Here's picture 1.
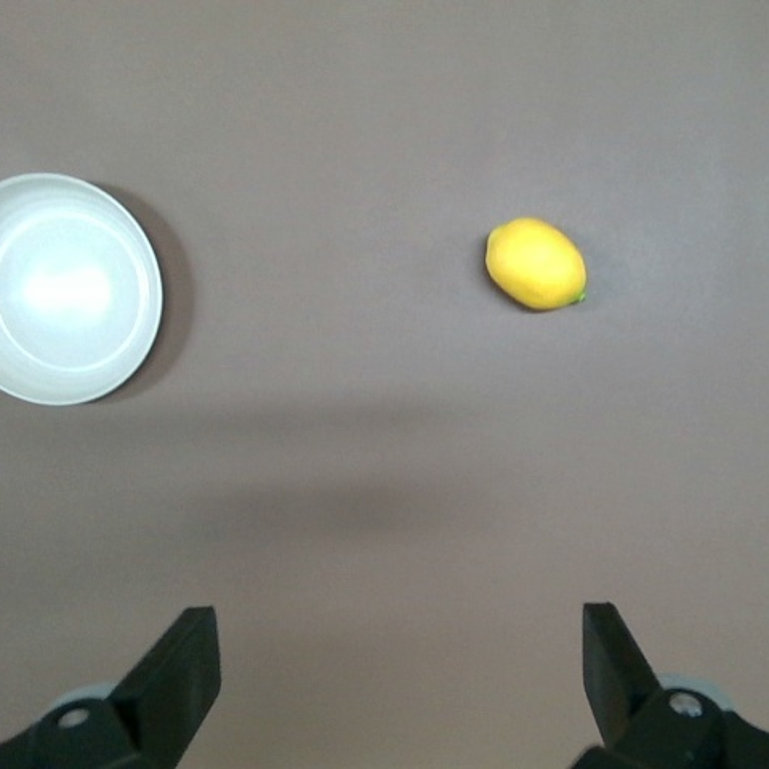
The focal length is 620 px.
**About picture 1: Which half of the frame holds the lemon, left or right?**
right

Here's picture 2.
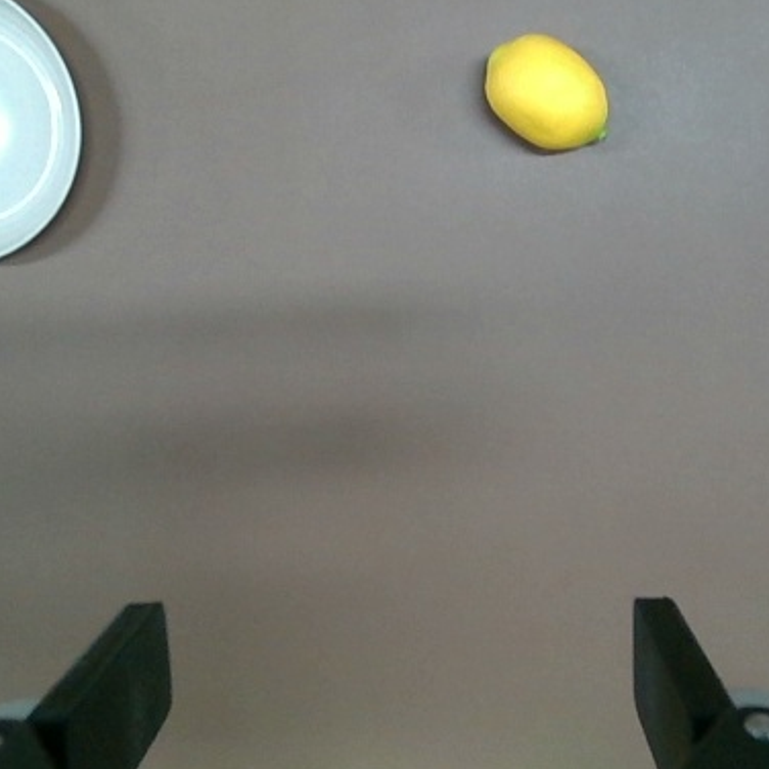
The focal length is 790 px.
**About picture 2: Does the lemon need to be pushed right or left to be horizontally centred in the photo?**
left

